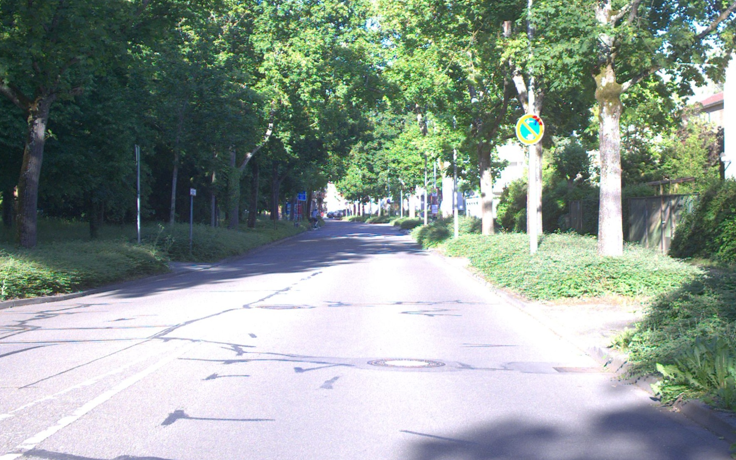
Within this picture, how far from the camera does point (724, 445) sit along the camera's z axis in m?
9.66

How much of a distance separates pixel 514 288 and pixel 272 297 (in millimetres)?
4870

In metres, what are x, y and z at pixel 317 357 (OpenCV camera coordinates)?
(-0.53, 1.31, 14.84)

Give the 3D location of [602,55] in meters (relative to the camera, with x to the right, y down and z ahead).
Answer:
(3.93, -2.89, 24.02)

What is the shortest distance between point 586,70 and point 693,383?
13898mm

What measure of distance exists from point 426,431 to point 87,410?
8.36ft

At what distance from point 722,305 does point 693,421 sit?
3029mm

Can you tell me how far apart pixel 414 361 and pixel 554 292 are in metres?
8.79

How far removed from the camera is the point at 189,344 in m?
15.7

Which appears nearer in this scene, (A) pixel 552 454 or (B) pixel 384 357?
(A) pixel 552 454

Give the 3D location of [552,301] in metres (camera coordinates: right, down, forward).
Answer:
(2.89, 1.11, 22.56)

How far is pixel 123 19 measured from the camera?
3147 cm

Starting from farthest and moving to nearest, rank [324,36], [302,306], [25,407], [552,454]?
[324,36] > [302,306] > [25,407] > [552,454]

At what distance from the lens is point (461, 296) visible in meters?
25.7

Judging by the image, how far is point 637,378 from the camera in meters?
13.4

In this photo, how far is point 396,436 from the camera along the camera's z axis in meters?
9.77

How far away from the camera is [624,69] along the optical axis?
78.7 ft

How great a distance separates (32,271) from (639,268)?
10.8m

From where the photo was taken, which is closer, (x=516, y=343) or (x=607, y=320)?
(x=516, y=343)

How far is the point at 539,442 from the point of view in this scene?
9695 millimetres

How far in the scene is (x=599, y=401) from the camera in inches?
465

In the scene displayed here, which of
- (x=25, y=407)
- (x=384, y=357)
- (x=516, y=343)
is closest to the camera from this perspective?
(x=25, y=407)

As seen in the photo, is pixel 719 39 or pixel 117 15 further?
pixel 117 15
